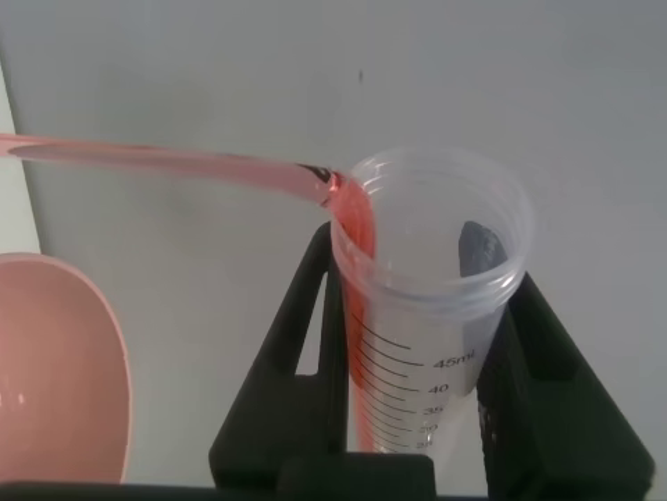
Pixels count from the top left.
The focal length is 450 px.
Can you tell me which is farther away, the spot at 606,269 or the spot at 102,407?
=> the spot at 606,269
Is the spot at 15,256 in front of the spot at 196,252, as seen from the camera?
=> yes
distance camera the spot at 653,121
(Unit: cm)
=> approx. 24.7cm
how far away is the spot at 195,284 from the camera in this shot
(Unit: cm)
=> approx. 28.4cm
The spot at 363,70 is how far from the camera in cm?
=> approx. 24.8cm
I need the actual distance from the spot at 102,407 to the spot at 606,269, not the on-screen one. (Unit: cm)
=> approx. 29.6cm
